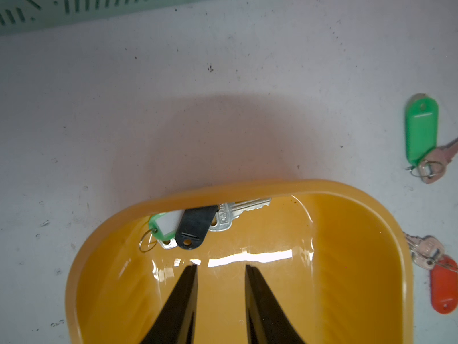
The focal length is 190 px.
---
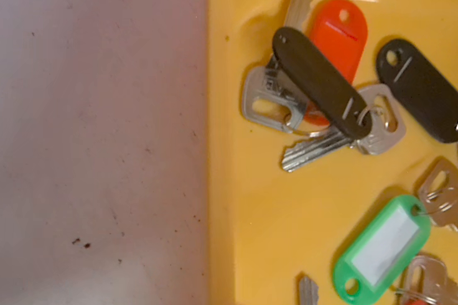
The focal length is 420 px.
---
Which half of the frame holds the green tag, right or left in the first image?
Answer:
Right.
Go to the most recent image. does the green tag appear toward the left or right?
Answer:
Right.
